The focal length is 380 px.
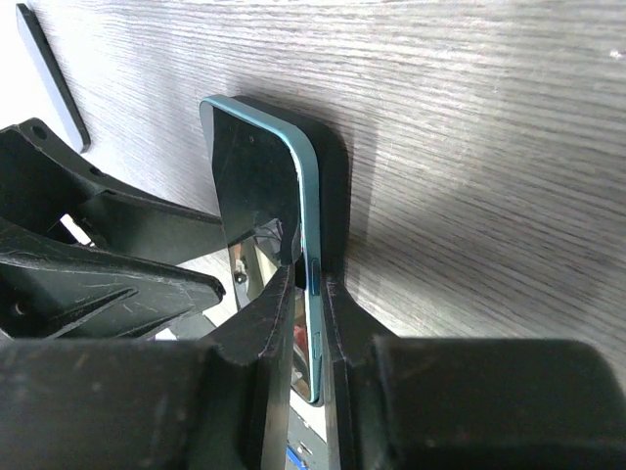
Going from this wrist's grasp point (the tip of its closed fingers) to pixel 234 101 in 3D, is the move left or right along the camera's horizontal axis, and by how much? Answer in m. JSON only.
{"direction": "left", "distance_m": 0.029}

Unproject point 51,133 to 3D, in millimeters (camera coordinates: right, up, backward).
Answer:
(-138, 53, -199)

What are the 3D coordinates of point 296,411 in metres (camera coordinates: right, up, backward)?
(-0.012, -0.119, -0.256)

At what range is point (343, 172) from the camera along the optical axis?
0.430 ft

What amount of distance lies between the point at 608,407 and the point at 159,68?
9.51 inches

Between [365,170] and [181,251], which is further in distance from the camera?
[181,251]

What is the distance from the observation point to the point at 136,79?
24.8cm

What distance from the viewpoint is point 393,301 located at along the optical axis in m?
0.142

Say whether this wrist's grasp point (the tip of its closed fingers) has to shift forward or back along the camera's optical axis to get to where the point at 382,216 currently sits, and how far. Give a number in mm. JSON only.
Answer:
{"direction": "back", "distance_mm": 20}

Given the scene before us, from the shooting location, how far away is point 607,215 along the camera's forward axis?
80mm

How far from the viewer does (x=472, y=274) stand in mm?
111

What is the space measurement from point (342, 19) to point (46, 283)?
152mm

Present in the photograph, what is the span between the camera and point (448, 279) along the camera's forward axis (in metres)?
0.118

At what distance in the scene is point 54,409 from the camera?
0.030 meters

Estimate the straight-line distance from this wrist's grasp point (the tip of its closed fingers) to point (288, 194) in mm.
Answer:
38

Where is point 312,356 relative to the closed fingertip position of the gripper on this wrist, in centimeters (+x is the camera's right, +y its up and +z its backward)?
(0.2, -3.6, -2.1)

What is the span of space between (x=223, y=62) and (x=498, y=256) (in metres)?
0.136

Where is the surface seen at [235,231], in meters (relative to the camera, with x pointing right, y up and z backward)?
(-0.038, 0.001, -0.183)

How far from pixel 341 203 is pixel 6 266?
0.134 m

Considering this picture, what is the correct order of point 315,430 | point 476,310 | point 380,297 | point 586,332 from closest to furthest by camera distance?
point 586,332 < point 476,310 < point 380,297 < point 315,430

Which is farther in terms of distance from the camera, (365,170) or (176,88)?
(176,88)

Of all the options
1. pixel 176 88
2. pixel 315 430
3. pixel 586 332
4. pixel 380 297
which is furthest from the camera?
pixel 315 430

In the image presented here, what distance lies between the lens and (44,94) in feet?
1.682

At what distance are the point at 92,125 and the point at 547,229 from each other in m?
0.417

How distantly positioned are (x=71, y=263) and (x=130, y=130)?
0.180 m

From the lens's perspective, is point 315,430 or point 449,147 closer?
point 449,147

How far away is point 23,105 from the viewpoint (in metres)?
0.563
